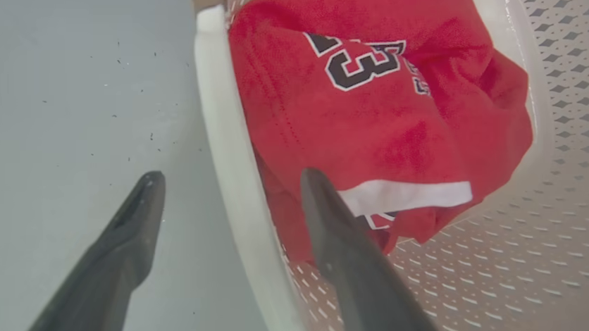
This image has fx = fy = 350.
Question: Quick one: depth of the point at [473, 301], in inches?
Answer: 9.0 inches.

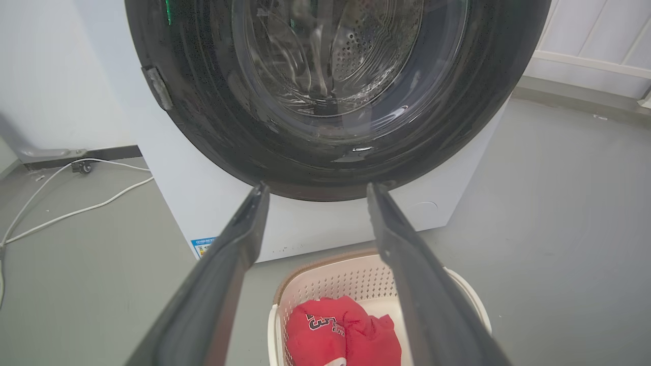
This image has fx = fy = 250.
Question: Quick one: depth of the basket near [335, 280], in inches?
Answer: 18.8 inches.

